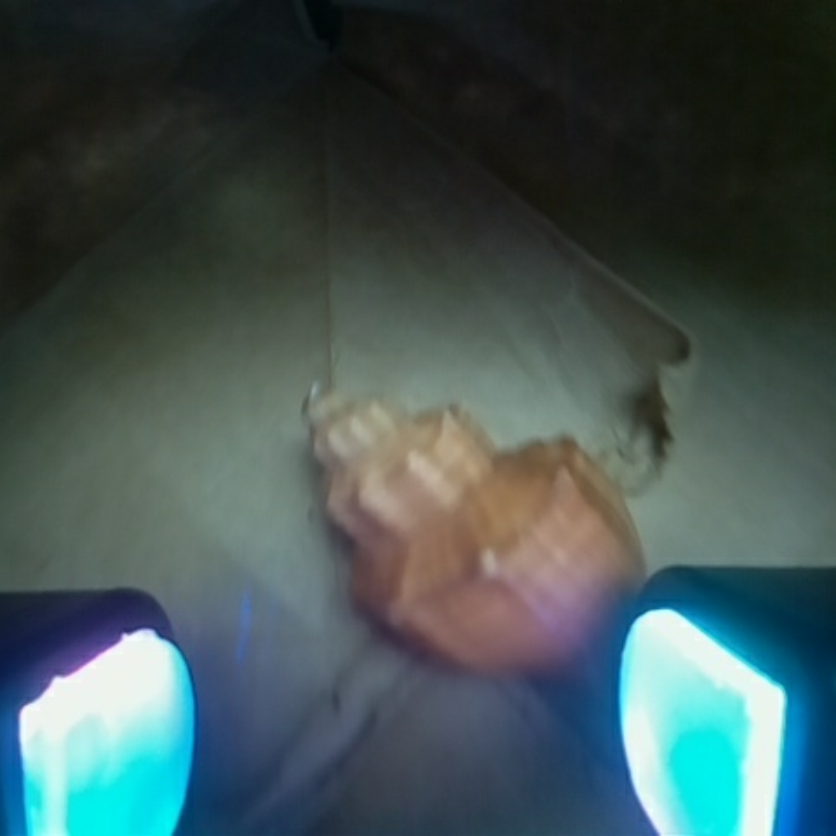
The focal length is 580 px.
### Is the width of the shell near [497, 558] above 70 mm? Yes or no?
No

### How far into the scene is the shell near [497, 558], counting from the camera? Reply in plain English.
Approximately 62 mm.

